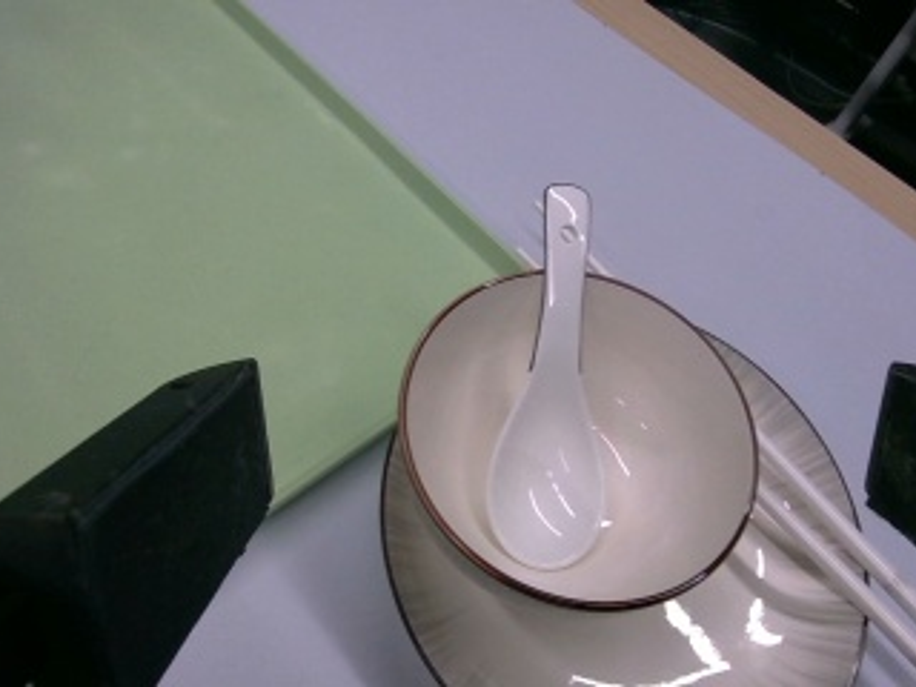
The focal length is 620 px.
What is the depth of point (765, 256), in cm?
35.7
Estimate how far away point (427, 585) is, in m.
0.20
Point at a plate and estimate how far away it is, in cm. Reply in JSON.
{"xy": [708, 645], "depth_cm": 22.2}
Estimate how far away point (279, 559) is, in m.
0.22
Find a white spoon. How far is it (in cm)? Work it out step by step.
Position in the image: (548, 473)
Opposite edges: (546, 190), (546, 568)
Size in pixels = 568 - 190 = 378 px
Real size ~ 13.3 cm
Distance from the camera = focal length * real size / size in pixels = 620 * 13.3 / 378 = 21.8 cm
